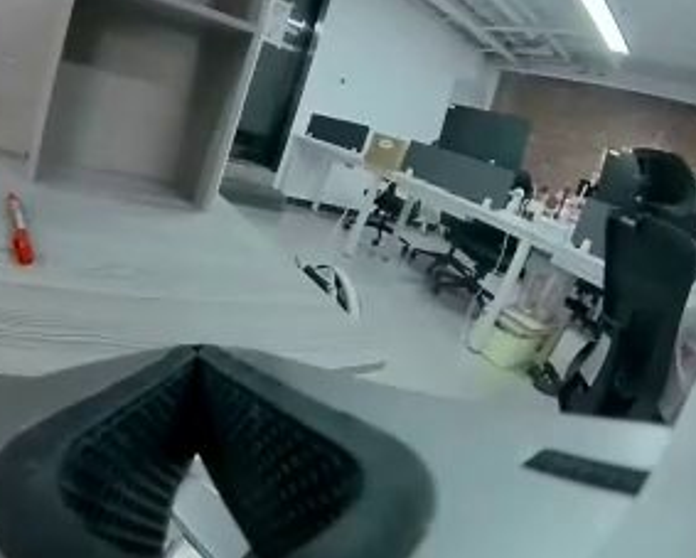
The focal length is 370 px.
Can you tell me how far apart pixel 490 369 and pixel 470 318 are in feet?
2.303

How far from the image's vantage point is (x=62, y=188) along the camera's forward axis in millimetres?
355

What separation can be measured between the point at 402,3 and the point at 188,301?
15.680ft

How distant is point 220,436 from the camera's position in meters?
0.105

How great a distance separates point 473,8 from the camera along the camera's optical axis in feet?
12.999

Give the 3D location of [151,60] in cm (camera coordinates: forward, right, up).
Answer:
(43.9, -28.3, 32.9)

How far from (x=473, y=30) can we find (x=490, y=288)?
3.250 meters

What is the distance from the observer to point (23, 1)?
27.1cm

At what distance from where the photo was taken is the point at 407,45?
408.6 centimetres

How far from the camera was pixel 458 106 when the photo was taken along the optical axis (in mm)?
2590

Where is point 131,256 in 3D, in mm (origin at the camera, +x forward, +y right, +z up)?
(306, -195, 12)

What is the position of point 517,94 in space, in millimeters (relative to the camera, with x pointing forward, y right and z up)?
(5134, 2608, 2442)

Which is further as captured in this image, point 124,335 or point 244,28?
point 244,28

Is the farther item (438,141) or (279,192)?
(279,192)

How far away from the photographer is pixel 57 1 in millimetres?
301

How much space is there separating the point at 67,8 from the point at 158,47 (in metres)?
0.197

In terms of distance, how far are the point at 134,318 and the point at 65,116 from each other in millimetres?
399

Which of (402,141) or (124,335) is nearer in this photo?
(124,335)

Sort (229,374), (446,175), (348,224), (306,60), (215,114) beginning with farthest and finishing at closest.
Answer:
(348,224)
(306,60)
(446,175)
(215,114)
(229,374)

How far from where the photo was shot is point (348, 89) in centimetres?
391.6

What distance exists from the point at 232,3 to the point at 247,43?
11.9 centimetres

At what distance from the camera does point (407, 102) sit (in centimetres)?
448.6

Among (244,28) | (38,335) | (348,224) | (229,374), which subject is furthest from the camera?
(348,224)
